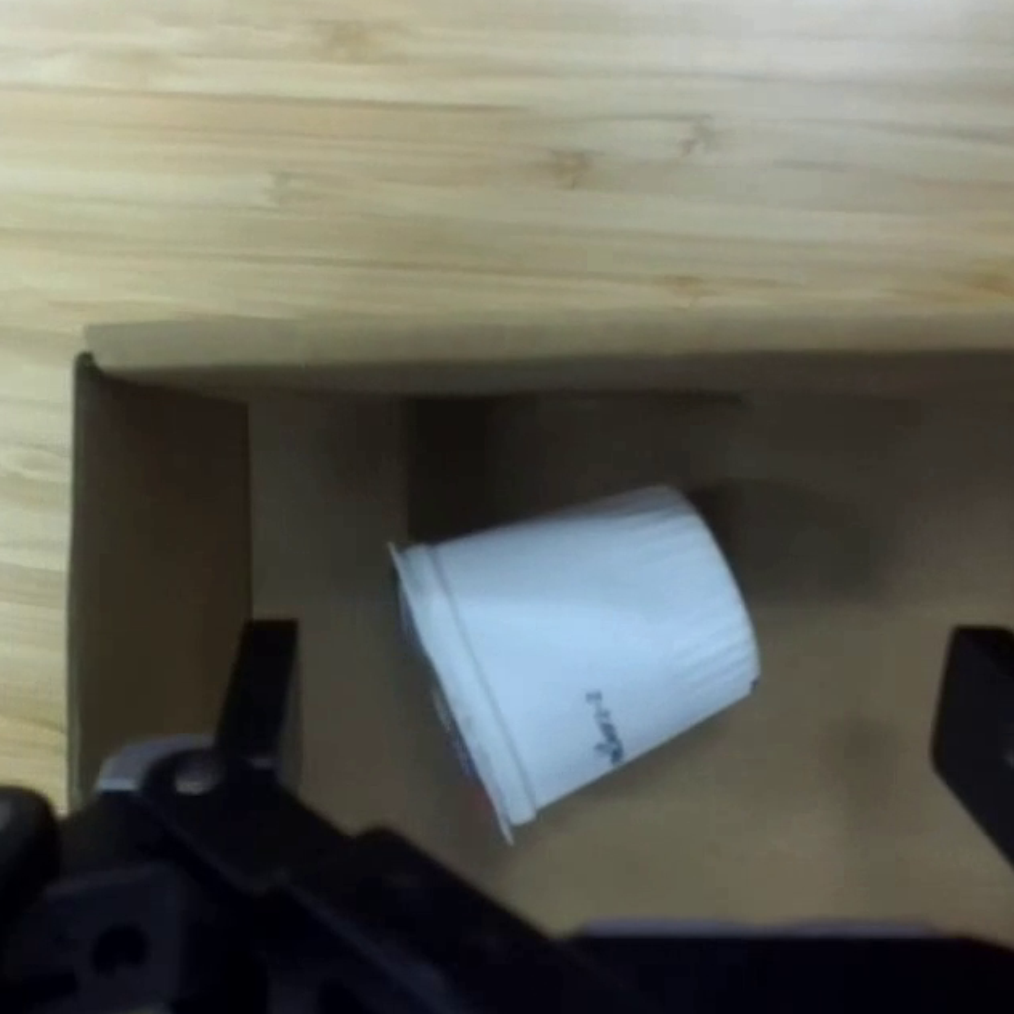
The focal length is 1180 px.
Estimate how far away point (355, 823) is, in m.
0.220
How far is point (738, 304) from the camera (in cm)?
20.1
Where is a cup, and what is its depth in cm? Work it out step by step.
Pixel: (592, 645)
Opposite edges: (436, 700), (728, 567)
Size in pixels = sqrt((728 - 436)^2 + (700 - 567)^2) = 321 px
Actual size: about 4.7 cm
Distance = focal length * actual size / size in pixels = 1180 * 4.7 / 321 = 17.3 cm
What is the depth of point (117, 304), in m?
0.222
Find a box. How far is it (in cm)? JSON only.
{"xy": [745, 337], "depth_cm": 13.1}
